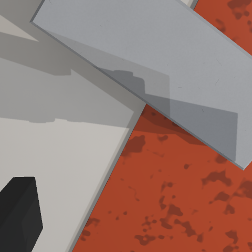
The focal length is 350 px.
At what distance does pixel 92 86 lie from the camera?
0.619 feet

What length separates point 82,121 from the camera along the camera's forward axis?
0.20 meters

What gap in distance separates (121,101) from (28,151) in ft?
0.20

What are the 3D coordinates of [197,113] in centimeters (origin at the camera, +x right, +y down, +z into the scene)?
(3.2, -0.6, 15.8)

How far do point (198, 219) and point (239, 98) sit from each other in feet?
0.28

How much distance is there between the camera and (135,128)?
192 mm

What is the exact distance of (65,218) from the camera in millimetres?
217

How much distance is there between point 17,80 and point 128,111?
60 mm

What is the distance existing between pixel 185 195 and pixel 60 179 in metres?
0.07

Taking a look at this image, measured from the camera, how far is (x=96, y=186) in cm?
20.8

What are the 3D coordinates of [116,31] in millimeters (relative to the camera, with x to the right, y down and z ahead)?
(-4, -40, 149)

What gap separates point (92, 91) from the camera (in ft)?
0.62

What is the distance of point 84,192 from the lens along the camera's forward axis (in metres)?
0.21

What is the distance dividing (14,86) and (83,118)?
0.04 metres

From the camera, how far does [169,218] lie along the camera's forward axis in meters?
0.21

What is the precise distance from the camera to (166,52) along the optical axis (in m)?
0.15

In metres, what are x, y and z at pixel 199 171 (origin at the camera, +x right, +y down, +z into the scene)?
(0.042, 0.026, 0.198)
